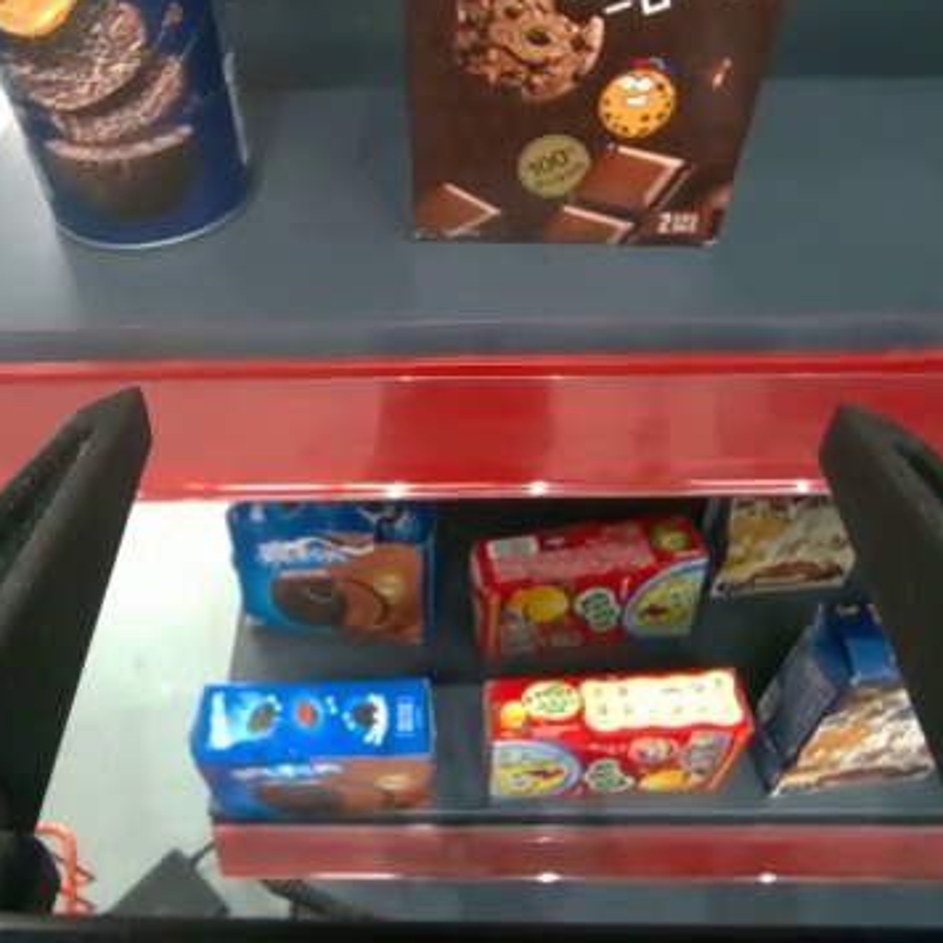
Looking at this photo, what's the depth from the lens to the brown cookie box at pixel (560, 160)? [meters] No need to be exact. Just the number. 0.22
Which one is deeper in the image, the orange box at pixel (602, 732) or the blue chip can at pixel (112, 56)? orange box
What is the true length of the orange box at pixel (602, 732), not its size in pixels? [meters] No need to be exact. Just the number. 0.14
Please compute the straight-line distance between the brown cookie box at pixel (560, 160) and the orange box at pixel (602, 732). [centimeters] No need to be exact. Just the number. 33
